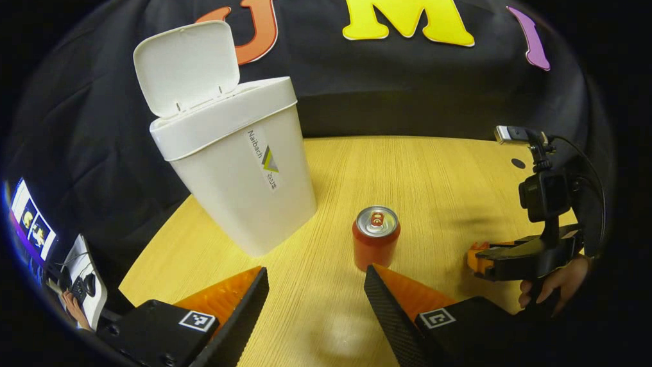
camera-to-can seen at x=376, y=237 distance: 231 mm.
camera-to-bin seen at x=237, y=163 distance: 235 mm.
the spot at pixel x=394, y=326/the spot at pixel x=292, y=289 closer to camera: The spot at pixel x=394, y=326.
lens-to-spot at pixel x=265, y=330 distance: 222 mm.
the spot at pixel x=395, y=265 depth: 292 mm.
the spot at pixel x=473, y=277 camera distance: 232 mm.
depth reading for the spot at pixel x=265, y=330: 222 mm.
